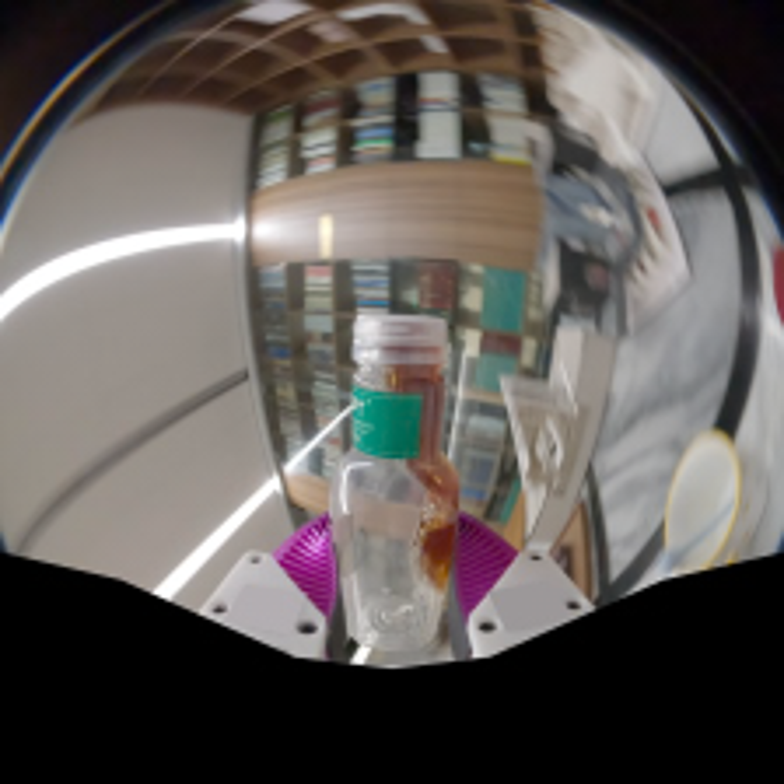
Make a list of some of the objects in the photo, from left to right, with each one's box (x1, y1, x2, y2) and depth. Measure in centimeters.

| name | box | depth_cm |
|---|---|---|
| bookshelf | [256, 259, 546, 546] | 249.2 |
| book | [416, 262, 458, 318] | 199.9 |
| book | [476, 354, 522, 392] | 211.0 |
| book | [480, 266, 525, 332] | 190.8 |
| book | [480, 332, 522, 357] | 201.7 |

